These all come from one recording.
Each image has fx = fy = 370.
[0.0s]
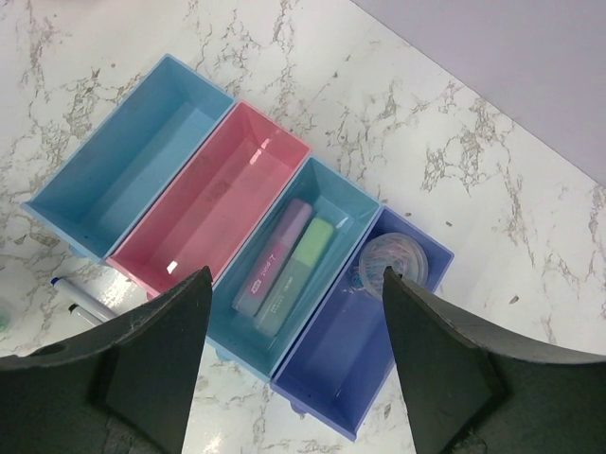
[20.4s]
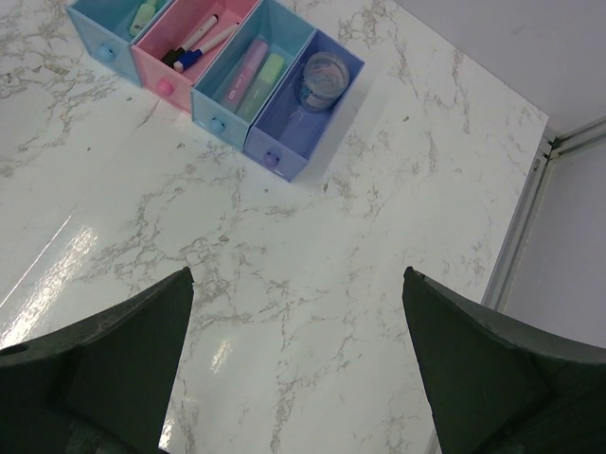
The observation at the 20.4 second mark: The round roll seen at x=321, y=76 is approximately 3 inches in width.
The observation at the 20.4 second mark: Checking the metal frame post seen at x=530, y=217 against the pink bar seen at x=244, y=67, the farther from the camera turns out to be the metal frame post.
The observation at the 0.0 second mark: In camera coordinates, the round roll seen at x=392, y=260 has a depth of 13 inches.
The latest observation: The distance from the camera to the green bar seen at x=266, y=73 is 19 inches.
